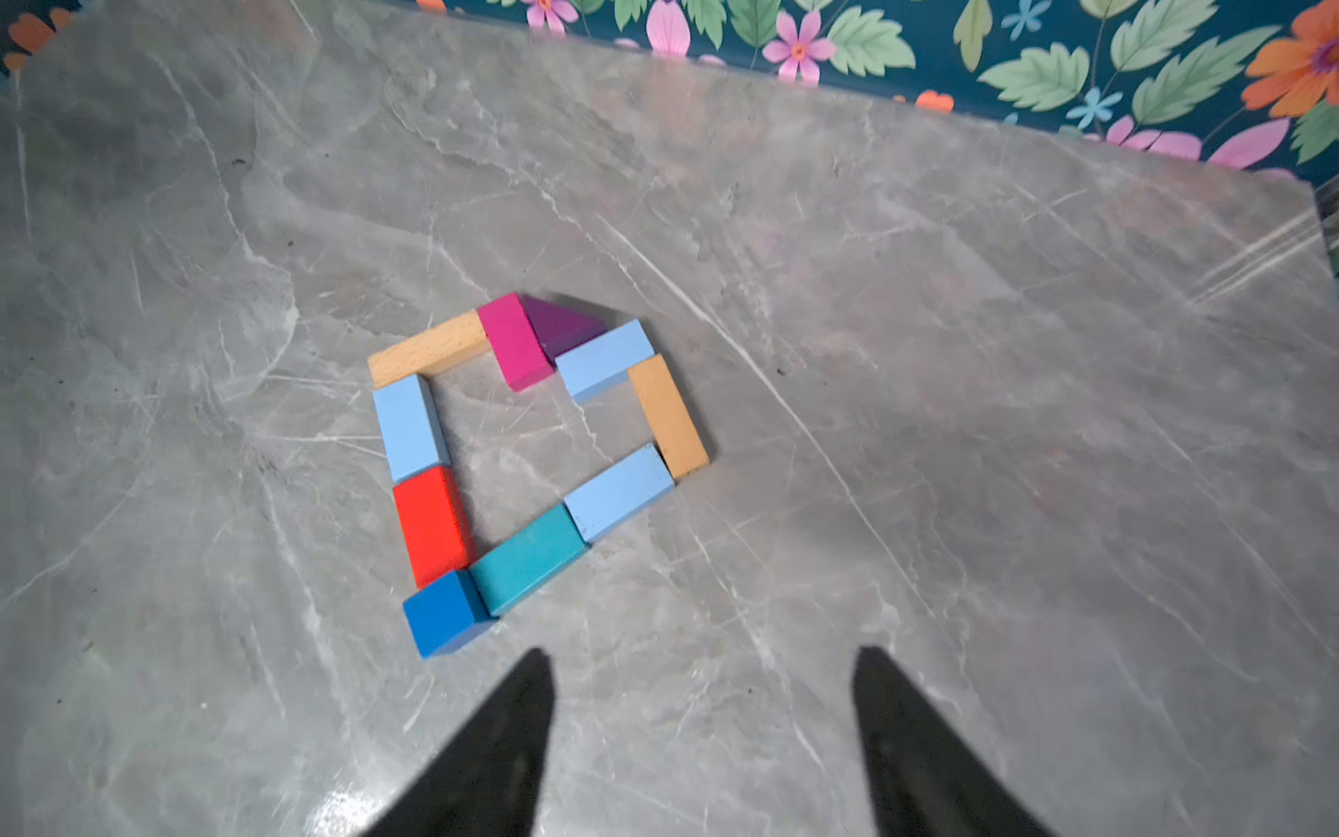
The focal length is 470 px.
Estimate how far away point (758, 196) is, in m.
0.376
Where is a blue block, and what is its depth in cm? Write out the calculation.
Position in the image: (634, 483)
Edges: (575, 522), (664, 463)
Span in the image = √((664 - 575)² + (522 - 463)²) = 107 px
True span ≈ 6.2 cm
Depth = focal length × true span / span in the image = 470 × 6.2 / 107 = 27.2 cm
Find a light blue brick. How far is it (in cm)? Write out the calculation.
Position in the image: (406, 411)
Edges: (396, 382), (422, 471)
Span in the image = √((422 - 396)² + (471 - 382)²) = 93 px
True span ≈ 6.0 cm
Depth = focal length × true span / span in the image = 470 × 6.0 / 93 = 30.3 cm
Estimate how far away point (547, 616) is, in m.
0.272
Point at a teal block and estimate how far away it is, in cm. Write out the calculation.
Position in the image: (509, 573)
Edges: (512, 537), (543, 583)
Span in the image = √((543 - 512)² + (583 - 537)²) = 55 px
True span ≈ 3.1 cm
Depth = focal length × true span / span in the image = 470 × 3.1 / 55 = 26.5 cm
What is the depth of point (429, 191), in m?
0.381
